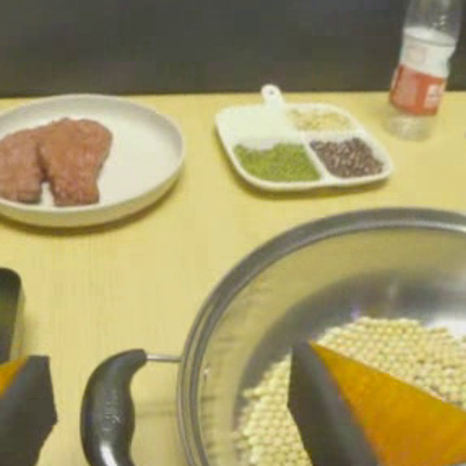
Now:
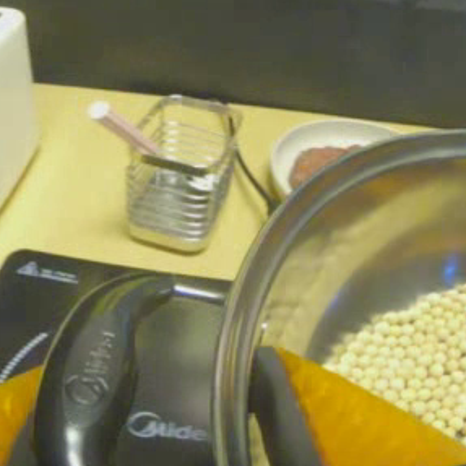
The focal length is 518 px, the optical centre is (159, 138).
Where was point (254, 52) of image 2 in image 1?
out of view
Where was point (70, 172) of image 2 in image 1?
out of view
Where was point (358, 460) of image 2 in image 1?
on the gripper
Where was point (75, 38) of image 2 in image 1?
out of view
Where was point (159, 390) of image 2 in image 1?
out of view
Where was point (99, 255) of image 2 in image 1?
out of view
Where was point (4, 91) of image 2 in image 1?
out of view
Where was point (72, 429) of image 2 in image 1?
on the gripper
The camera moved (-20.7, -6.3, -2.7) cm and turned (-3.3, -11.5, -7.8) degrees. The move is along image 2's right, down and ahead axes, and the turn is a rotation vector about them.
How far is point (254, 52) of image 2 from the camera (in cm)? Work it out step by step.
Match in image 1: out of view, so can't triangulate
Estimated depth: about 64.5 cm
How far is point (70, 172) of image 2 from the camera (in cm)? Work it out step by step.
Match in image 1: out of view, so can't triangulate
Estimated depth: about 55.2 cm
